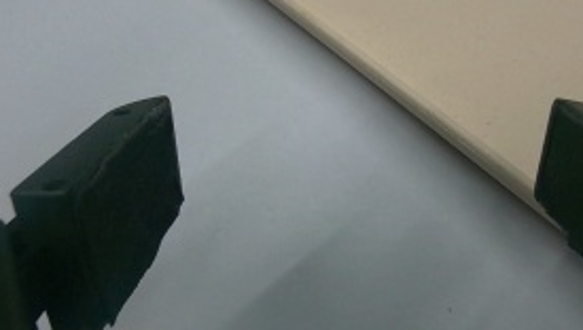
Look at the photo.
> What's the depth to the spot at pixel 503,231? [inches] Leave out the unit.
4.7
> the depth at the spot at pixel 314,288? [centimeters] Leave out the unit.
12.4
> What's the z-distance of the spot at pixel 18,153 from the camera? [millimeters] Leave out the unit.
168
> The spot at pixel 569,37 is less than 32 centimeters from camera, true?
yes
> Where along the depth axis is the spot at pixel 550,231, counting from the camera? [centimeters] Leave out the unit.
11.8
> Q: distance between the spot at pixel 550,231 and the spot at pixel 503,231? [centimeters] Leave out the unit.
1.2
